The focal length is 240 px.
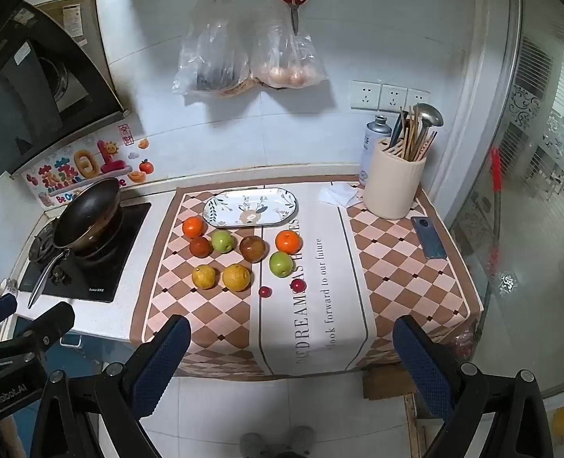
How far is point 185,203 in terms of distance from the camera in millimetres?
790

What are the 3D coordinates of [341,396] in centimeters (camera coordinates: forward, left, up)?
(96.7, -28.6, -82.0)

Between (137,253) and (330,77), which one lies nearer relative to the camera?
(330,77)

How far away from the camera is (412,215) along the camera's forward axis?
0.686m

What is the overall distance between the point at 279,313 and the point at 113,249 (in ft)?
1.917

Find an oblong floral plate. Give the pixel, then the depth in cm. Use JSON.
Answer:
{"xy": [251, 208], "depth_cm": 73.6}

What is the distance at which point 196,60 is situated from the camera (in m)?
0.439

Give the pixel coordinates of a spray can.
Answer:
(370, 143)

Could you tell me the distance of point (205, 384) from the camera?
104.3cm

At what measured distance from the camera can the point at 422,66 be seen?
52.7 centimetres

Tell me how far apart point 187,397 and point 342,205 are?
3.943ft

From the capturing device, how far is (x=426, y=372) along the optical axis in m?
0.067

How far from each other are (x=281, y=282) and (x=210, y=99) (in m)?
0.560

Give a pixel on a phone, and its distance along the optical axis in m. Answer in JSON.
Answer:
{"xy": [429, 237], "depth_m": 0.615}

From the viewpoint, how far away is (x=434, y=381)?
61 mm

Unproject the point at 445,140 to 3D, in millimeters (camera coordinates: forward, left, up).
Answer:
(650, -546, 312)

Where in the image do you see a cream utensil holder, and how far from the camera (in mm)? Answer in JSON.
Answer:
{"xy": [394, 184], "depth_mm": 593}

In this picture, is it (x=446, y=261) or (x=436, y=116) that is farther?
(x=446, y=261)

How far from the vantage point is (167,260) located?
24.75 inches

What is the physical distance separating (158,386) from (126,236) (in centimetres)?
79.2

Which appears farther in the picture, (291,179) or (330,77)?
(291,179)
